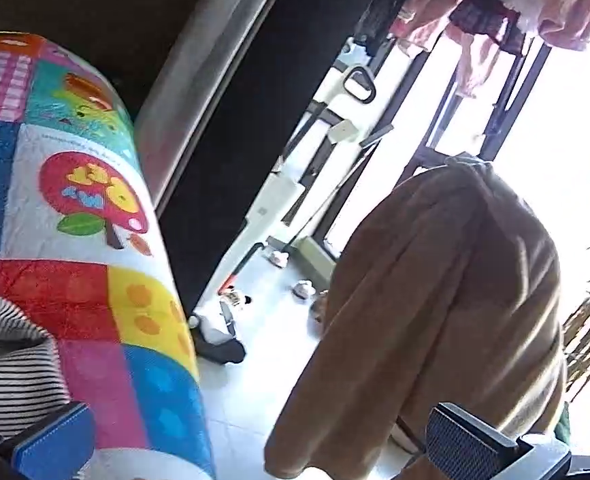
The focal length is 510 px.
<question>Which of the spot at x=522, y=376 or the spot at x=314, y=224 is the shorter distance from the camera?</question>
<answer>The spot at x=522, y=376 sits closer.</answer>
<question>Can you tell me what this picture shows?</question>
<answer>A tilted view of a bright room with a colourful patterned surface on the left, a large brown cloth draped over something on the right, and white exercise-type equipment and hanging clothes by the windows behind.</answer>
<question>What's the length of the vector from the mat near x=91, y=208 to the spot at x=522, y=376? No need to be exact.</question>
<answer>That's roughly 768 millimetres.</answer>
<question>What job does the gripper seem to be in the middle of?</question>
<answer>It may be handling laundry or tidying fabric, but the exact task isn't clear from this view.</answer>
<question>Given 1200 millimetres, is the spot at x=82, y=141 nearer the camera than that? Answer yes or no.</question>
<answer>yes</answer>
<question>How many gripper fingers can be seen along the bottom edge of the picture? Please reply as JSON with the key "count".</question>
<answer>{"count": 2}</answer>
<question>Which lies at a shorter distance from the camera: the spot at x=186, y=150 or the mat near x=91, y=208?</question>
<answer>The mat near x=91, y=208 is nearer the lens.</answer>
